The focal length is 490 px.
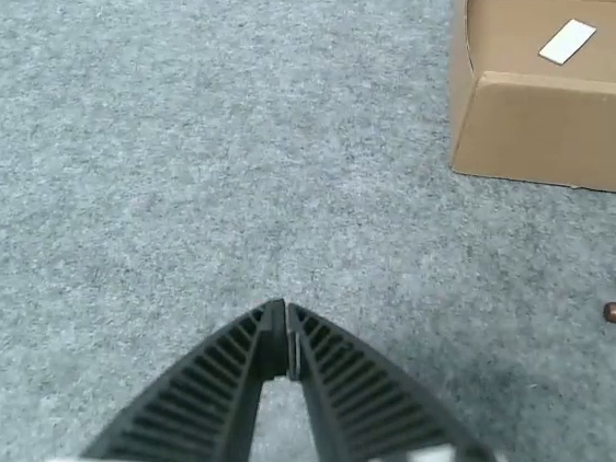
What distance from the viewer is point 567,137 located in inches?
9.46

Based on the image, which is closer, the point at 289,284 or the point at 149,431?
the point at 149,431

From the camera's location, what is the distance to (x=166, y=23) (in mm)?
360

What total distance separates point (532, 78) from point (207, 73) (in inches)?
7.95

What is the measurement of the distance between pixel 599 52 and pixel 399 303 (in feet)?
0.77

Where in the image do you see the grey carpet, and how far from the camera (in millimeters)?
[132,130], 302 millimeters

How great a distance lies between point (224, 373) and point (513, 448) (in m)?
0.15

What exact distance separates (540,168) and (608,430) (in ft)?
0.43

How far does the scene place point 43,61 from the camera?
1.115 ft

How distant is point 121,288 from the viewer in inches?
9.63

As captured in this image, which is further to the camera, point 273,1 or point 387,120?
point 273,1

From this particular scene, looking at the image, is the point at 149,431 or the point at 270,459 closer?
the point at 149,431

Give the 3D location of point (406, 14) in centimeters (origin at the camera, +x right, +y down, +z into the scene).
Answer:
(7.1, -15.7, 35.8)

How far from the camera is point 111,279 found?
0.812ft

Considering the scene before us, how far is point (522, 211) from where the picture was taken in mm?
262

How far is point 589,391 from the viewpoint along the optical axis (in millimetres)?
212

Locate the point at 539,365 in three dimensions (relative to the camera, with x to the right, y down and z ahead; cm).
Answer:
(10.2, 5.9, 21.8)

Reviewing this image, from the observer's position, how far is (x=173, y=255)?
25.4 cm
